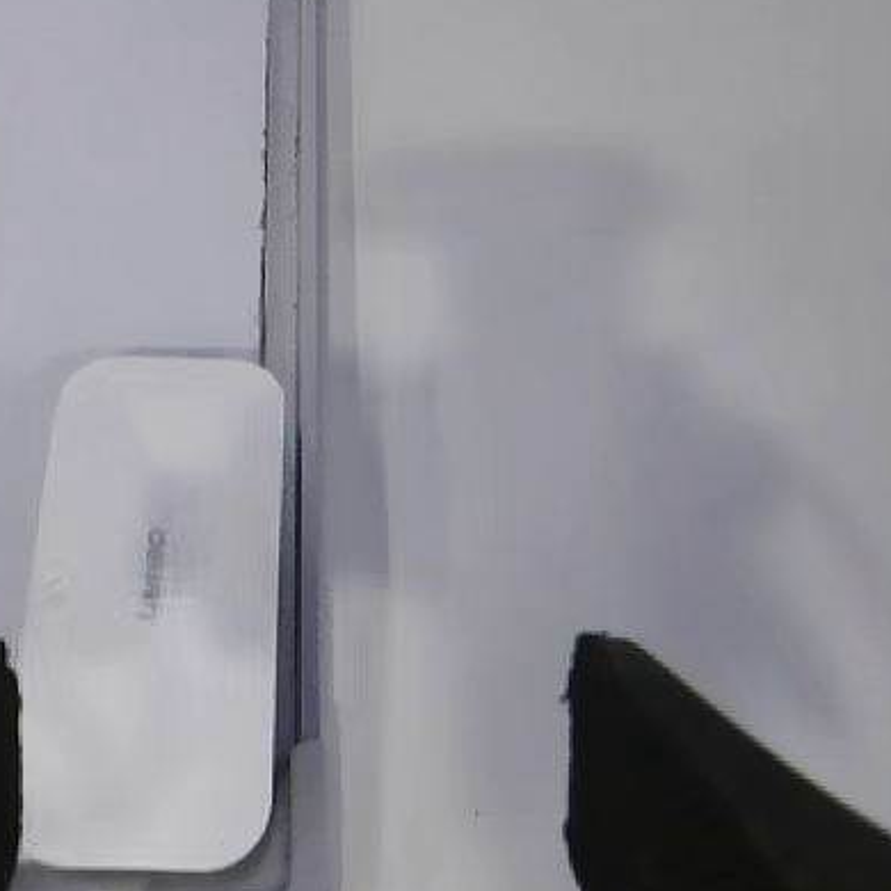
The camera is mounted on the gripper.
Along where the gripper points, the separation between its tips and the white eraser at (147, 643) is 13 cm.
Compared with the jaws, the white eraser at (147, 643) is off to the left.
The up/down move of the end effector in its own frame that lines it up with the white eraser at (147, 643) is 7 cm down.
